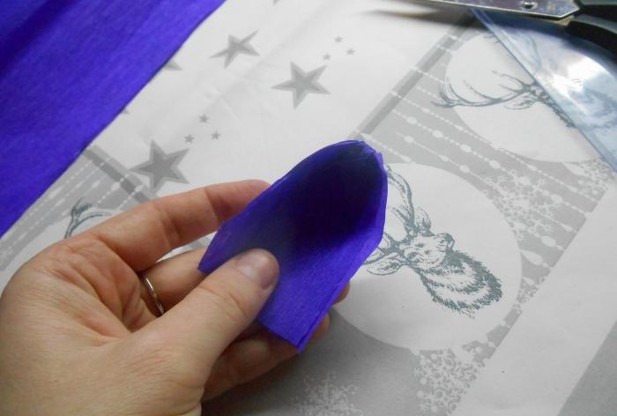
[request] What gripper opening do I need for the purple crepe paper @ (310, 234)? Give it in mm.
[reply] 42 mm wide.
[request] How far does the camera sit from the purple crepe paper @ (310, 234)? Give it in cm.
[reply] Estimated at 26.9 cm.
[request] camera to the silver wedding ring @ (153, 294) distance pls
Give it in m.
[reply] It's about 0.288 m away.
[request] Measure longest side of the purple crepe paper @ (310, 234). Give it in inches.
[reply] About 2.7 in.
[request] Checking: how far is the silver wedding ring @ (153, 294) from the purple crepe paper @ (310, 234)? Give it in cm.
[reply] roughly 6.6 cm
